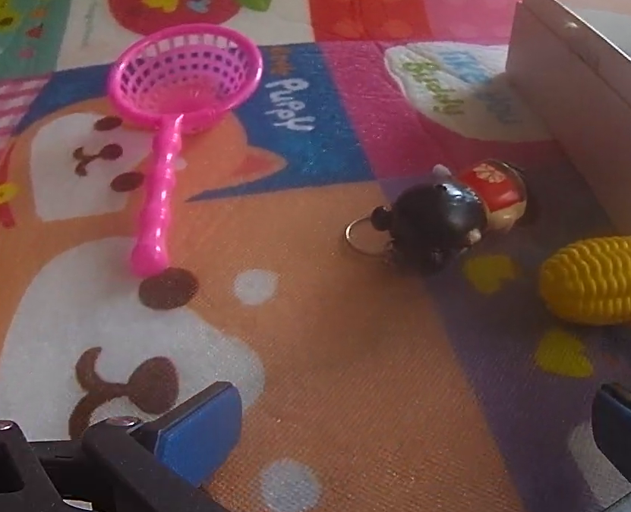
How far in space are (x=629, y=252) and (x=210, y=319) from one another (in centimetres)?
14.6

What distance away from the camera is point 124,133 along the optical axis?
0.298 m

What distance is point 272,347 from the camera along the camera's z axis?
18.6 cm

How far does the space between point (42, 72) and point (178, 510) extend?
40.4cm

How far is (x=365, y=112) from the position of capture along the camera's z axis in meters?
0.310

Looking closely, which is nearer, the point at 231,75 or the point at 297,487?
the point at 297,487

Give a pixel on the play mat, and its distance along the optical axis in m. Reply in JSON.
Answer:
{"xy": [337, 281], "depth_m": 0.208}

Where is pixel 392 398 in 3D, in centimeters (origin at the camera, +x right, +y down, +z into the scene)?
(2.3, 4.4, 16.8)

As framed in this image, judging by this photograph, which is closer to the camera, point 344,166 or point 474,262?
point 474,262

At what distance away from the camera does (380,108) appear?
315 millimetres

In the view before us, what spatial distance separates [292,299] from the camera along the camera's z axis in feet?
0.665

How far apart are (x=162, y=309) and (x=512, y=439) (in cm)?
12.7

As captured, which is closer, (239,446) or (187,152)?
(239,446)

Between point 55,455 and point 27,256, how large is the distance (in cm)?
15.9

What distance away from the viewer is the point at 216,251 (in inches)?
8.79

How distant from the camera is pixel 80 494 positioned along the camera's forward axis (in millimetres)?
88

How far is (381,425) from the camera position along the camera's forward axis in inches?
6.34

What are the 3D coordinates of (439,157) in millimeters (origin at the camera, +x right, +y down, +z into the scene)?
(60, -49, 273)
